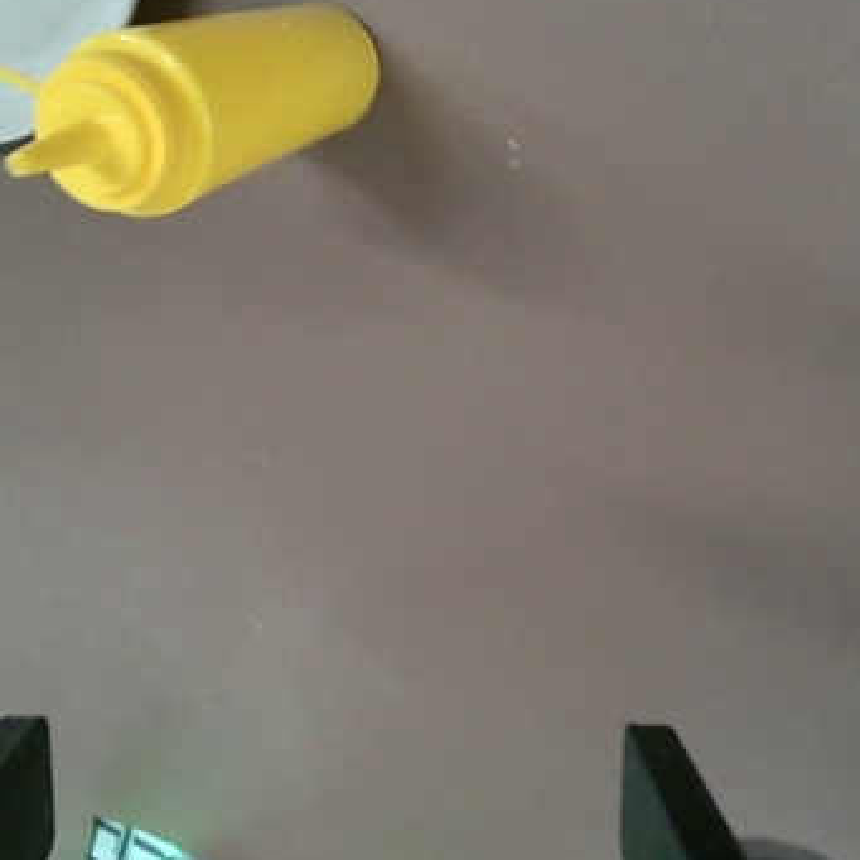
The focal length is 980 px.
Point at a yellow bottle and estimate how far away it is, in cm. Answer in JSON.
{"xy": [155, 114], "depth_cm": 23.0}
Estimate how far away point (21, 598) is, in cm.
54.0
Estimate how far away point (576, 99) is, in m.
0.345
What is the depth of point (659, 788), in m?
0.126
